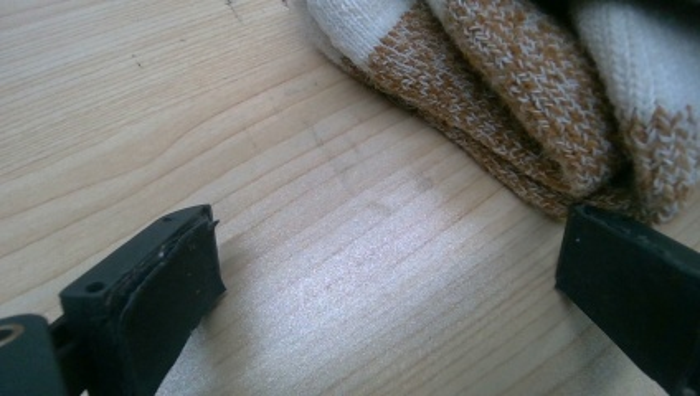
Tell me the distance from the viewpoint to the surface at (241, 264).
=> 100 mm
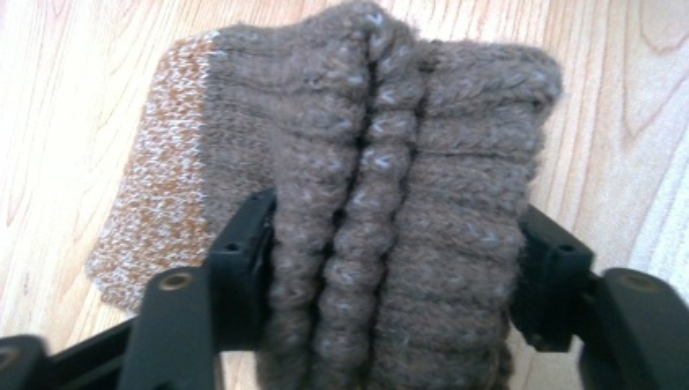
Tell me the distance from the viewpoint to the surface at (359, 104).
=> 73 mm
